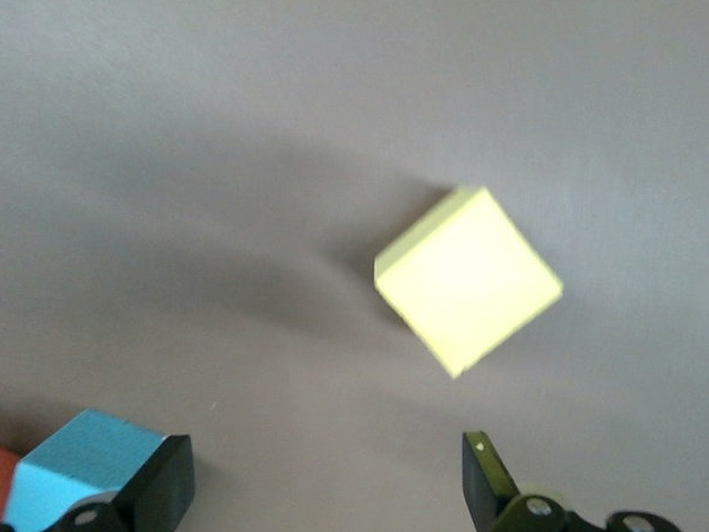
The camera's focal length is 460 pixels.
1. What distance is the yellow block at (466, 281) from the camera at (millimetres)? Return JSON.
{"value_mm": 209}
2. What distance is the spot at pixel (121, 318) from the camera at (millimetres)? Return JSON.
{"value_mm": 270}
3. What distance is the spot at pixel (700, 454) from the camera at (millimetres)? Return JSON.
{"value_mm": 275}
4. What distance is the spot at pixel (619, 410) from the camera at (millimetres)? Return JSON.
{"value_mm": 272}
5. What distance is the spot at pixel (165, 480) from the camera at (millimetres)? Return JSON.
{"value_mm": 127}
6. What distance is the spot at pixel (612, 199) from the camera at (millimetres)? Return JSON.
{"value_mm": 251}
